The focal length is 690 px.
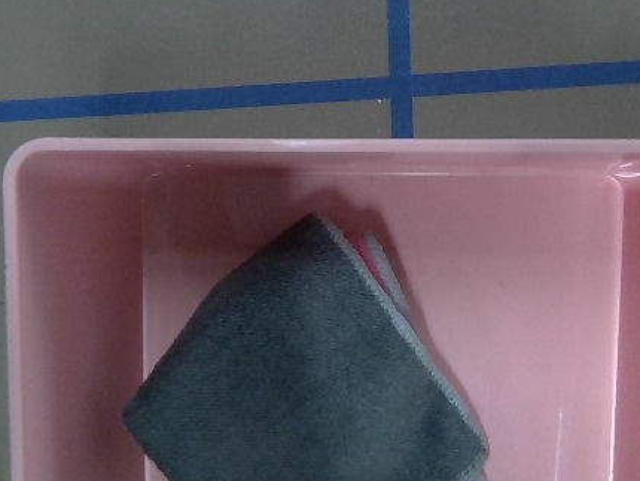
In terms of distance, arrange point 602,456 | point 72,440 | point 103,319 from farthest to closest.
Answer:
point 602,456
point 103,319
point 72,440

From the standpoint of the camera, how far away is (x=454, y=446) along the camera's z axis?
314mm

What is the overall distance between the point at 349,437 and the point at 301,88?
0.161 meters

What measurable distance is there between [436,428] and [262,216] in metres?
0.126

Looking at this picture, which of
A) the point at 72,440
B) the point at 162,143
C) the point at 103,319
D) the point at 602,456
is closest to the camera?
the point at 162,143

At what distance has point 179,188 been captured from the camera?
0.326 meters

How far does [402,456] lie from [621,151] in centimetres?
17.4

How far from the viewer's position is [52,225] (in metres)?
0.254

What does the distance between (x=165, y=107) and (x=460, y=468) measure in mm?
216

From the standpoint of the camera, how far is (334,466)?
0.316 metres

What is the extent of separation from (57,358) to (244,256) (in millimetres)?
99

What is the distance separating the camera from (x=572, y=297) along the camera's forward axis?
12.36 inches

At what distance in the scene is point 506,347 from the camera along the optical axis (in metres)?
0.321

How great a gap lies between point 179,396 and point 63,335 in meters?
0.057

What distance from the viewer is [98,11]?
32.3cm

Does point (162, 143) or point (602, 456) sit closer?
point (162, 143)

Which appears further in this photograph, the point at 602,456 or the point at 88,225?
the point at 602,456

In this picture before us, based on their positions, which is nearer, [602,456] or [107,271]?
[107,271]

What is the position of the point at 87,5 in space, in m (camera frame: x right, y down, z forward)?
(-0.110, -0.111, 0.323)

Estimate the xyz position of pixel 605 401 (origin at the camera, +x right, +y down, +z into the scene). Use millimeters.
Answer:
(131, 74, 318)

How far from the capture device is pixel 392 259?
0.323 meters

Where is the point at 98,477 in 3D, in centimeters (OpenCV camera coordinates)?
(-9.5, 10.1, 29.9)

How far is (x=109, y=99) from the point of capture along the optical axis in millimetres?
327
